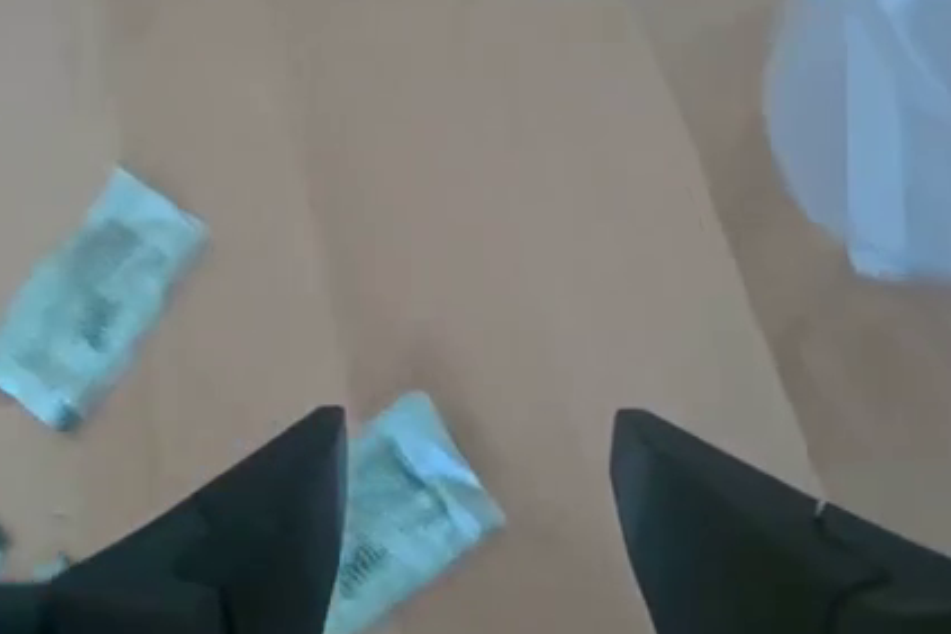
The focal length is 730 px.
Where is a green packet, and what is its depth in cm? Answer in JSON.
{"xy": [423, 511], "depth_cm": 15.8}
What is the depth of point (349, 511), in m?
0.159
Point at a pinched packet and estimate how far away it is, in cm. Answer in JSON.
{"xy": [55, 354], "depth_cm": 17.7}
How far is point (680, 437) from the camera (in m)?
0.095
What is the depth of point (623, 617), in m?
0.148
